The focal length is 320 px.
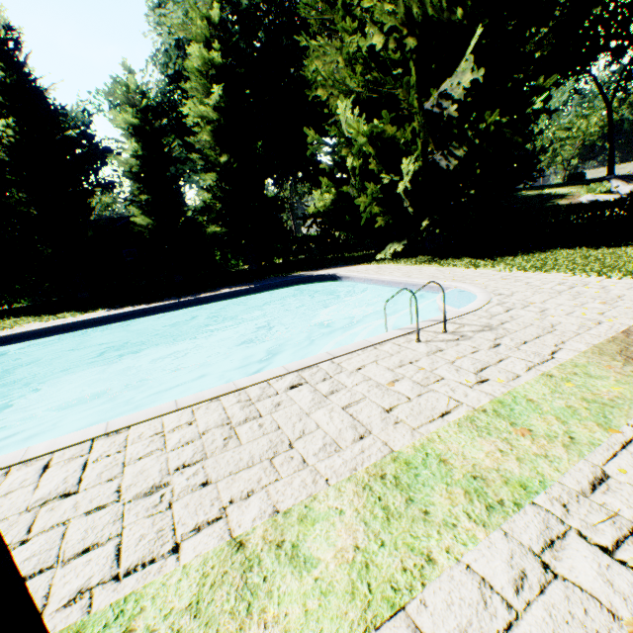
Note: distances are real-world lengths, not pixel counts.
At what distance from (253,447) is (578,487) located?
2821mm

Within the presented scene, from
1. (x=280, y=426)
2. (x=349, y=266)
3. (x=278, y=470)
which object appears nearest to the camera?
(x=278, y=470)

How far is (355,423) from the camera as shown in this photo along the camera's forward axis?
11.6 ft

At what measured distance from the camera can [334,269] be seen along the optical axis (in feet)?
56.8

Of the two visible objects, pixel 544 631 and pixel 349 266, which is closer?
pixel 544 631

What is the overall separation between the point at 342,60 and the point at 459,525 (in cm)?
2138

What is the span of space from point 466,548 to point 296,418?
212 centimetres

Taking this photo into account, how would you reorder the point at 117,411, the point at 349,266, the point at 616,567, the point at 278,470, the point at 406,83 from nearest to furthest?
the point at 616,567
the point at 278,470
the point at 117,411
the point at 406,83
the point at 349,266

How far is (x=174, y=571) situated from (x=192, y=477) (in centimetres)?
91

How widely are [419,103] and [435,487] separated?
50.7 feet

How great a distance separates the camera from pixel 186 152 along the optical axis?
33594mm

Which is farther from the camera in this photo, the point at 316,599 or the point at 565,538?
the point at 565,538

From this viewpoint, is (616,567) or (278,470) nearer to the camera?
(616,567)

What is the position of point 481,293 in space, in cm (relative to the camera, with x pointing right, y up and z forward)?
(428, 60, 822)

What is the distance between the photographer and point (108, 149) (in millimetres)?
36375

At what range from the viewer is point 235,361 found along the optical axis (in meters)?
12.1

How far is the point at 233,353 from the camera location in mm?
12969

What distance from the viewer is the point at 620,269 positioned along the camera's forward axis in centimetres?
875

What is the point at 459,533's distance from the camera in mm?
2180

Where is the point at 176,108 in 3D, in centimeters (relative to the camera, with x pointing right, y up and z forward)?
(-1162, 1729, 2628)

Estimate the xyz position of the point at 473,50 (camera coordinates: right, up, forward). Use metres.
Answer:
(6.60, 11.18, 13.33)

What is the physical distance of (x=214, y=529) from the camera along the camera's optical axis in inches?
96.4

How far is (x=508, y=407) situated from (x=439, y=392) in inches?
29.5
